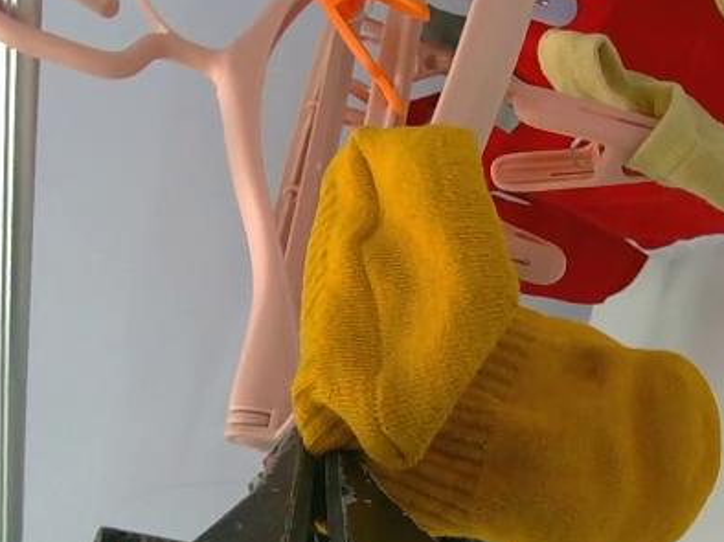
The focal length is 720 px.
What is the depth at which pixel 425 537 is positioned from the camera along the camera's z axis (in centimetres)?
8.5

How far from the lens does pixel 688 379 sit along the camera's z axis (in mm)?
150

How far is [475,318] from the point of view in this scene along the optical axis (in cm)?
12.6

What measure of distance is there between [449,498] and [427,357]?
0.098 feet

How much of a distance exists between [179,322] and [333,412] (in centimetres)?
59.9

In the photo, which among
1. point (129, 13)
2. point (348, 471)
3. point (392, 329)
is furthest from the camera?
point (129, 13)

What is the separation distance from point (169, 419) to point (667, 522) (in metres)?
0.629

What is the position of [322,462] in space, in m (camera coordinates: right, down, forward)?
(-0.006, 0.031, 0.115)

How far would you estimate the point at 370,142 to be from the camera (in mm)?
149

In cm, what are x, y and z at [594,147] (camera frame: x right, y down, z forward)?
(5.9, -3.1, 18.7)

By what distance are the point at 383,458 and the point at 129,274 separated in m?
0.606

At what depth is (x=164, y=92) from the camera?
2.201ft

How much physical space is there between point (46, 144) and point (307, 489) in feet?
2.066

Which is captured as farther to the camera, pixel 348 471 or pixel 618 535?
pixel 618 535

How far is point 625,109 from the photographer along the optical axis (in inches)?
7.22

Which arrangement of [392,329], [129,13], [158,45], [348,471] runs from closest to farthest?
[348,471] → [392,329] → [158,45] → [129,13]

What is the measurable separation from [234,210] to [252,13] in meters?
0.180

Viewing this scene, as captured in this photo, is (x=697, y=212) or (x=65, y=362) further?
(x=65, y=362)

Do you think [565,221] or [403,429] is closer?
[403,429]

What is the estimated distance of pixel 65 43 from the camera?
29.3 centimetres

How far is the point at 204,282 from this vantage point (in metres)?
0.701

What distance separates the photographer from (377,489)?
0.101 meters

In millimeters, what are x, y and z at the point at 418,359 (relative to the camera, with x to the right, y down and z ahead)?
(10, 16, 126)
